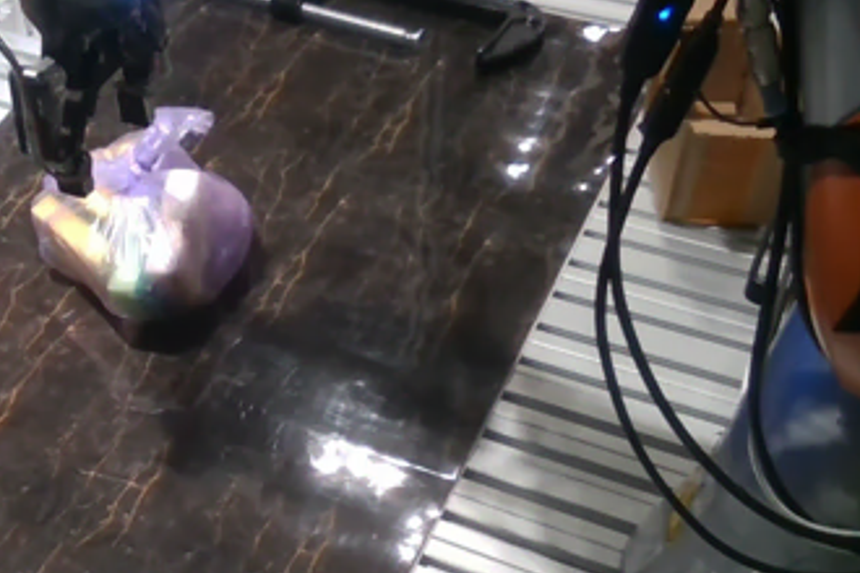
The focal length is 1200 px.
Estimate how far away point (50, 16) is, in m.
0.716
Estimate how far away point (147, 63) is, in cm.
81.9
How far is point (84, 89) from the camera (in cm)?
75.4
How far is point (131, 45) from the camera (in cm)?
78.4
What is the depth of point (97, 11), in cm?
71.5
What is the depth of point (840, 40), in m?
0.470
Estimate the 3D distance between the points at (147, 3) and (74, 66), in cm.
8.7
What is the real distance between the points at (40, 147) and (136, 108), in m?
0.120
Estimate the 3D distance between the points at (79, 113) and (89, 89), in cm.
1.6
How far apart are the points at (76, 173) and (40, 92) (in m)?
0.078
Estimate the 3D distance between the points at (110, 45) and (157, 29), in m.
0.058
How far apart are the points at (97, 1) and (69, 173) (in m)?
0.118
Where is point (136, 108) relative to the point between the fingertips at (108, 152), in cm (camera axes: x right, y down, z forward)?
1.8, -3.5, 1.7
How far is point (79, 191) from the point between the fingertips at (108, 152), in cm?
4.9
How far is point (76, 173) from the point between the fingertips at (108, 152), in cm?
5.3
